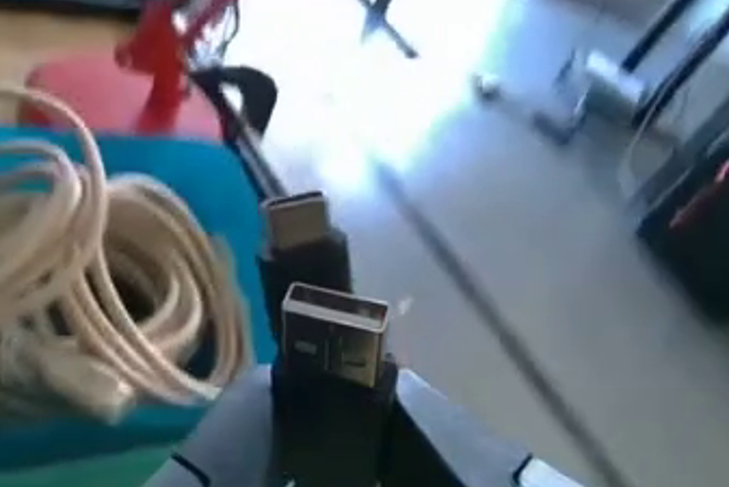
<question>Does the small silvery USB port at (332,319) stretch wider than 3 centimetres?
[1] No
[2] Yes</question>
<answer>1</answer>
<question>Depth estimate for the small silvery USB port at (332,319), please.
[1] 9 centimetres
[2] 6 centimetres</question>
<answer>1</answer>
